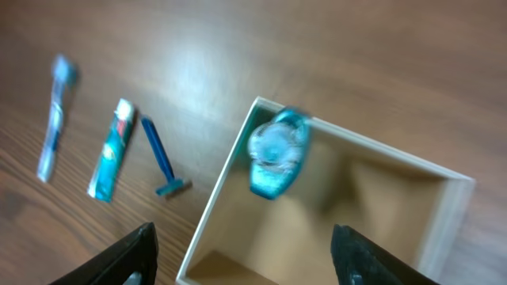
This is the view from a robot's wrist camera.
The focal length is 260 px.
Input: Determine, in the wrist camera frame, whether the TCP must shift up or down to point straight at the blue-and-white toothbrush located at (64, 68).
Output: up
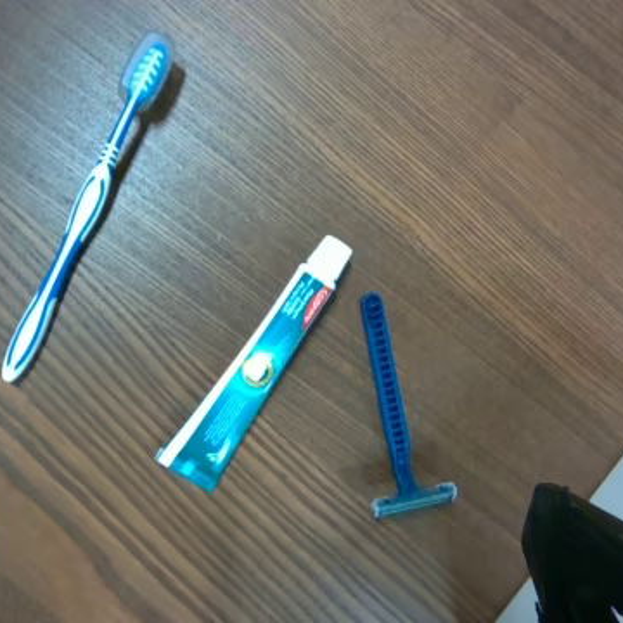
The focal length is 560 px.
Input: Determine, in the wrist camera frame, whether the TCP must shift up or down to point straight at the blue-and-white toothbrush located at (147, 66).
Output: up
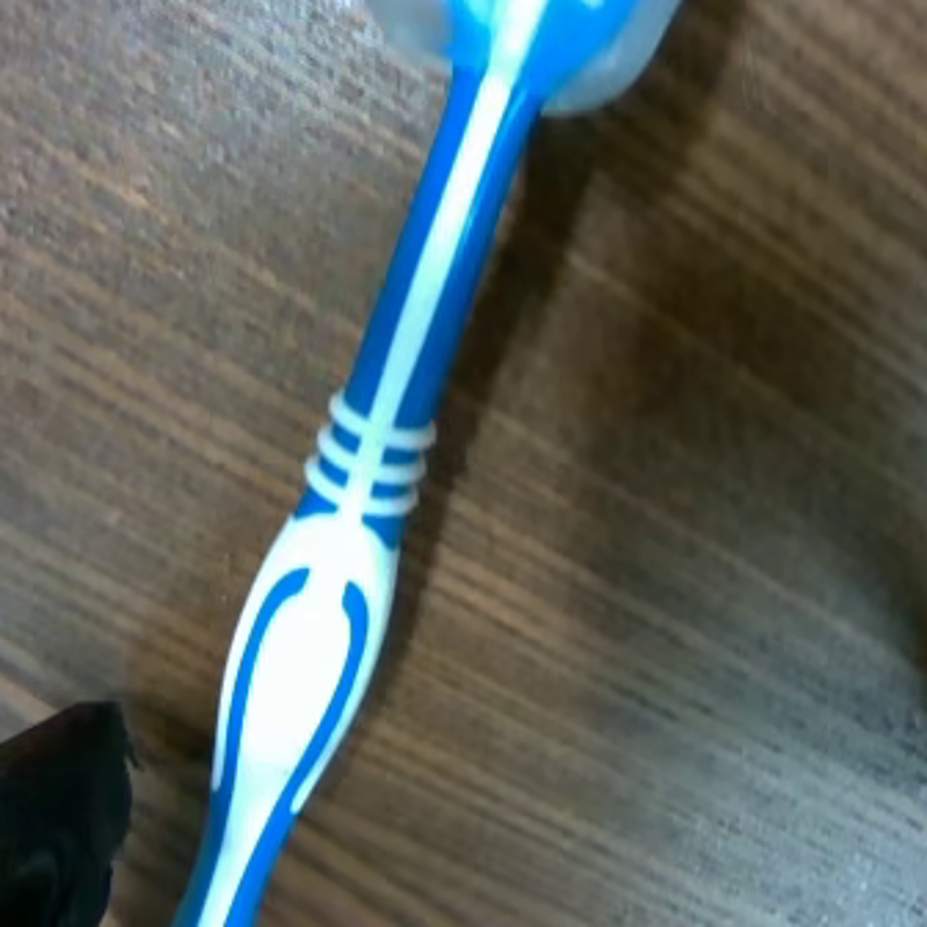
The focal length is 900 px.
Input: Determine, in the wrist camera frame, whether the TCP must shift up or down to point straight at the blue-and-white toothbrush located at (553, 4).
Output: up
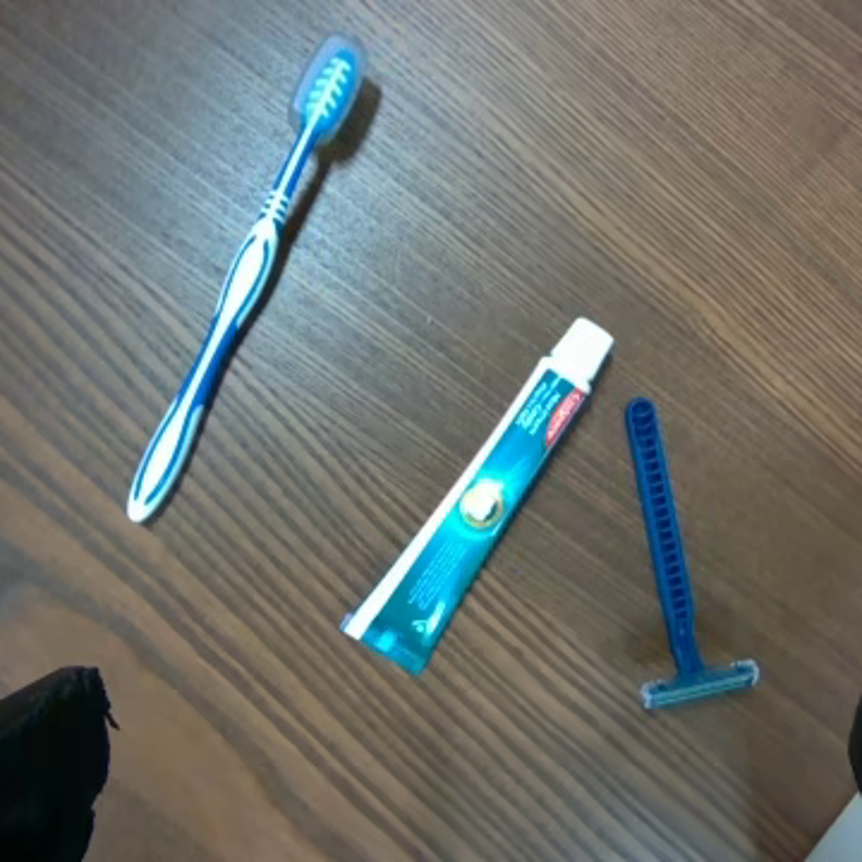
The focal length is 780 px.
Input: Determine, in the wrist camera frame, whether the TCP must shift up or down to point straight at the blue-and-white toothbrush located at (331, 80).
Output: up
